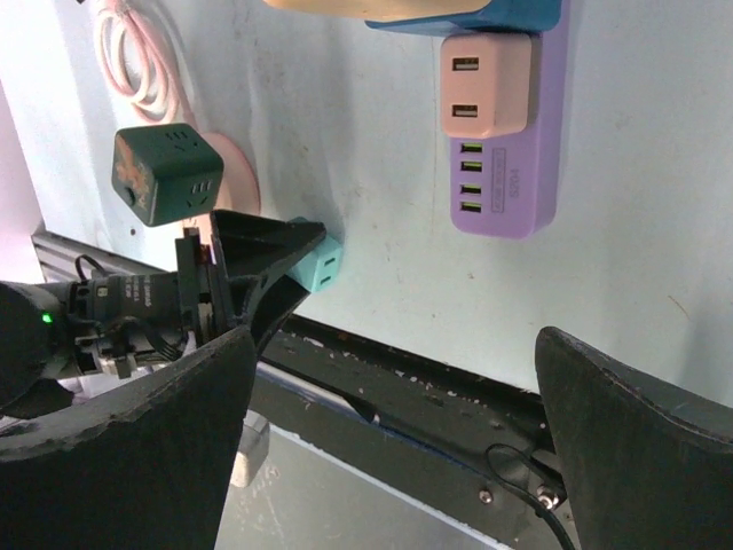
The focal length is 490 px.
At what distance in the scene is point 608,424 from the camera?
9.3 cm

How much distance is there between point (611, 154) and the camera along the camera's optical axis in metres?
0.238

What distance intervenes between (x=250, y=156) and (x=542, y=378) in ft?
1.104

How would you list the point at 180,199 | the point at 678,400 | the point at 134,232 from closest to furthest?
the point at 678,400 → the point at 180,199 → the point at 134,232

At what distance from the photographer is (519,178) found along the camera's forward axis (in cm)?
24.1

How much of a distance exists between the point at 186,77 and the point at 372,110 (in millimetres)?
204

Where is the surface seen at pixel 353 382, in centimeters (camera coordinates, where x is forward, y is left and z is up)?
(42.1, 1.1, -9.1)

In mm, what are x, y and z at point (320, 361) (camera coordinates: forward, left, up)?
(439, 40, -76)

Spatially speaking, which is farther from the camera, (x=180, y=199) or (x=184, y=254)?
(x=180, y=199)

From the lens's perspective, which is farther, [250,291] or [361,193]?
[361,193]

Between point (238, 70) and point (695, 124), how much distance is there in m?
0.317

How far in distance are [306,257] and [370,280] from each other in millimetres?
50

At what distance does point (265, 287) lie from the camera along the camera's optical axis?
1.013 feet

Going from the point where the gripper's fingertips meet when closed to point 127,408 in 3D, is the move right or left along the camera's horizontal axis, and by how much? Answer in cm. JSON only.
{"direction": "left", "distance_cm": 5.0}

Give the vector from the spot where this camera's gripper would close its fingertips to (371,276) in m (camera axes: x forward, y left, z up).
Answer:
(0.220, 0.004, 0.017)

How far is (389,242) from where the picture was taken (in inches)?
13.71

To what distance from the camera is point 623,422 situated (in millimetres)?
87

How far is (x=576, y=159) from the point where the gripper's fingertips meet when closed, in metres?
0.163

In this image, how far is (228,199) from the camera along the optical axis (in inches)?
15.86

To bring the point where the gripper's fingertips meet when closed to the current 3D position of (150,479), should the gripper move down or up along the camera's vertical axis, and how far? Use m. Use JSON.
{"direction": "down", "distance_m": 0.018}

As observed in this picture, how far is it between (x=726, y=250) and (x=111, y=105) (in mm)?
556

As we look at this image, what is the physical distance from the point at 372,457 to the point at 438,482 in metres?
0.067

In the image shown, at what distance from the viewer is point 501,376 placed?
0.325 m

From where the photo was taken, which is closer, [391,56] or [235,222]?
[391,56]

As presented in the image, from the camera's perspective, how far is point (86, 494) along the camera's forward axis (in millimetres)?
72

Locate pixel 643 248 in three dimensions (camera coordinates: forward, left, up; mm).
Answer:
(243, -141, 14)

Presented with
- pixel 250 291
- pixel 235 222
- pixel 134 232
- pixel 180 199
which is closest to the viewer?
pixel 250 291
